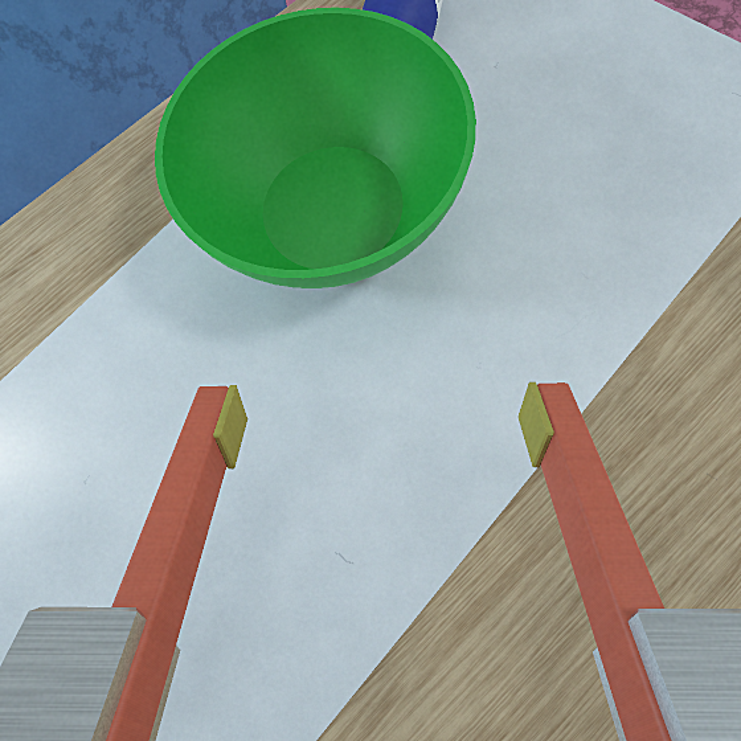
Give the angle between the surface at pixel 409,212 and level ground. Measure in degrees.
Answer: 50
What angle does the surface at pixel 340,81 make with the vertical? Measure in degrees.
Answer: 29
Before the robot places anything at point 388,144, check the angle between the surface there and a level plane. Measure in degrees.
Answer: 50
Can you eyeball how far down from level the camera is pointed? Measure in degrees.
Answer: 74
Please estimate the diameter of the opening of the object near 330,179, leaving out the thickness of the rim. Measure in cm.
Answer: 16
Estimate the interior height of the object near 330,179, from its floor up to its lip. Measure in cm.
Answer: 7
